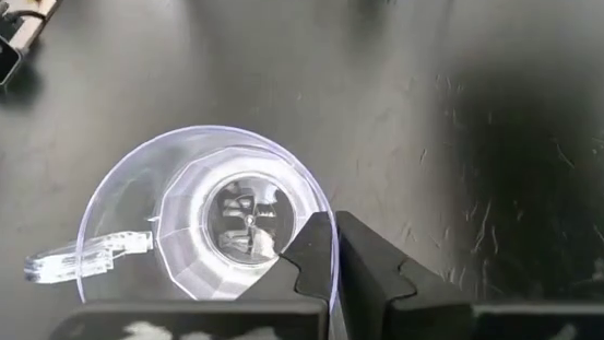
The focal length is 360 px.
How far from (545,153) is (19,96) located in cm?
45.3

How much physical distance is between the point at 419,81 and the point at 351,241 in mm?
244

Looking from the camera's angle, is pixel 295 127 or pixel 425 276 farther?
pixel 295 127

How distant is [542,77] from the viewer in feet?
0.935

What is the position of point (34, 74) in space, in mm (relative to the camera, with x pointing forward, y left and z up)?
(340, 265, 94)

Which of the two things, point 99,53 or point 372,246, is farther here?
point 99,53

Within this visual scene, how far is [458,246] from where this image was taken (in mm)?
228

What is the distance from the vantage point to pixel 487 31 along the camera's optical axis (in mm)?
314

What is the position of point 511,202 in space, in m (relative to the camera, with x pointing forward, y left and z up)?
(0.238, -0.140, -0.022)

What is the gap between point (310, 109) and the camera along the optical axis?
0.950ft

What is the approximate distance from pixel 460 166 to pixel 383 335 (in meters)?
0.217

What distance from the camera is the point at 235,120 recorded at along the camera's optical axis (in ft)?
0.957

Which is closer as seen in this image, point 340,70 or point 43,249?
point 43,249

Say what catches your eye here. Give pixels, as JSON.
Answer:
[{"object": "cup wall", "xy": [208, 230]}]

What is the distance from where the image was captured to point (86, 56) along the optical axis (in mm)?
346

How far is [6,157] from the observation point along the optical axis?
29.4 cm

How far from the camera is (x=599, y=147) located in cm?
25.2

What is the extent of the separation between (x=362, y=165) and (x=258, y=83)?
119mm
